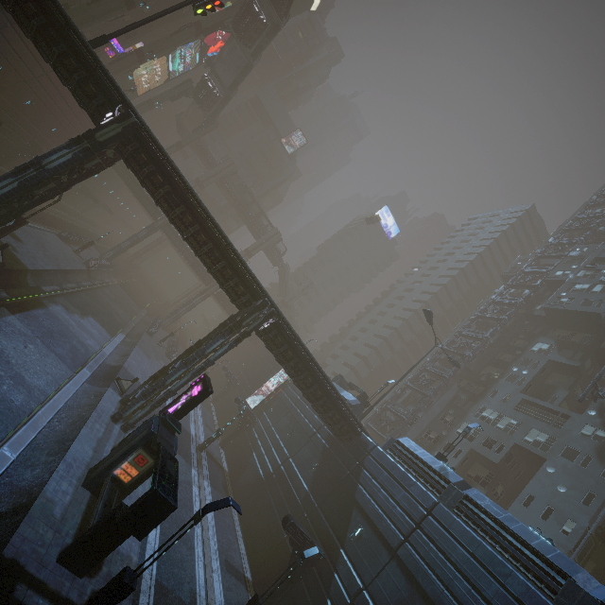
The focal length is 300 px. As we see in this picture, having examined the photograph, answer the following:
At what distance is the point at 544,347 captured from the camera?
38.6 meters

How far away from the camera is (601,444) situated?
27.1 meters

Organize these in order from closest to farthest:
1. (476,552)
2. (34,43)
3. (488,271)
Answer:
(476,552), (34,43), (488,271)

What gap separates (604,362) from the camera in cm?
3466

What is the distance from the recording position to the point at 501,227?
235ft

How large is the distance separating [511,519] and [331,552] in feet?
33.4

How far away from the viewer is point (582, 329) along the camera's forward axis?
37562 mm

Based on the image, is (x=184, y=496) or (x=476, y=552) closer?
(x=476, y=552)

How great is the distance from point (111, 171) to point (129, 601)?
61610 mm

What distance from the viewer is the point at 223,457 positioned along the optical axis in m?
32.2

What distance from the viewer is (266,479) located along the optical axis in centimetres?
2650

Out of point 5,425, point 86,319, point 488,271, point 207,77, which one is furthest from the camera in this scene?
point 488,271

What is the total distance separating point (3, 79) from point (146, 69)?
113 feet

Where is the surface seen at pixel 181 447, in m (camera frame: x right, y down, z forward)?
(-9.82, 11.73, 24.45)

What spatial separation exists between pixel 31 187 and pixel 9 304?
863 centimetres

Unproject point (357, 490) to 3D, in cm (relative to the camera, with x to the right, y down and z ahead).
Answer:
(376, 1277, 2059)

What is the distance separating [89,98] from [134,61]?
111 feet

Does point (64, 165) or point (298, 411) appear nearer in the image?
point (64, 165)

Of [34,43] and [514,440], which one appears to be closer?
[34,43]

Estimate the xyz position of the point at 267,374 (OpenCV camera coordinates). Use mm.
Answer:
(-5079, 10362, 43344)

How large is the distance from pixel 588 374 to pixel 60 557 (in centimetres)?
4826

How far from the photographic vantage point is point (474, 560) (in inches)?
565

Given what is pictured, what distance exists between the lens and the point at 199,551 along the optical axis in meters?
16.9
